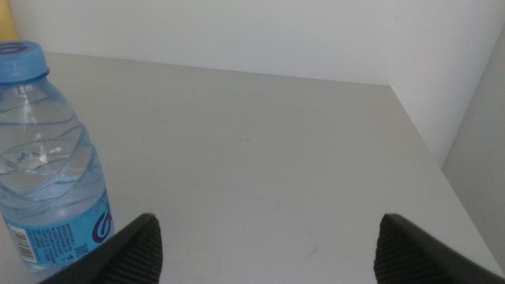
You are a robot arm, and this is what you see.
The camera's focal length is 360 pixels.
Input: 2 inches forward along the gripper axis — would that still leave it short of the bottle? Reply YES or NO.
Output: YES.
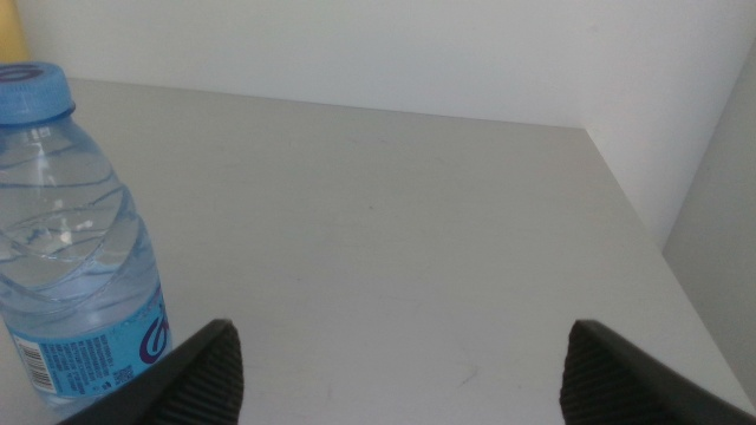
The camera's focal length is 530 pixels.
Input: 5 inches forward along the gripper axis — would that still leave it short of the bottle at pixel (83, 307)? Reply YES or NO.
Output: NO.
